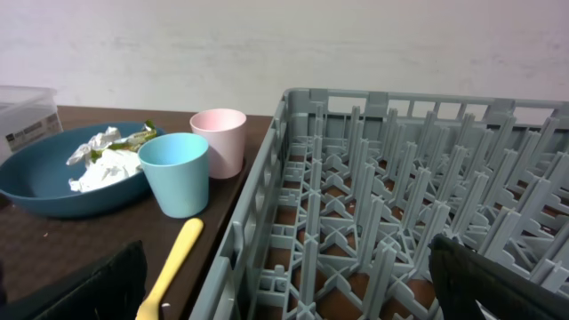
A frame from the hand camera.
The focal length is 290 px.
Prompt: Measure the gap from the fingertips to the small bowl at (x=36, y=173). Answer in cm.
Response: Roughly 44.7 centimetres.

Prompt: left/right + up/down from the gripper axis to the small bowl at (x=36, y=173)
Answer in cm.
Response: 33.7 centimetres left, 11.0 centimetres down.

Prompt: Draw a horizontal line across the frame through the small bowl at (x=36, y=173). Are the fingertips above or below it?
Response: Below.

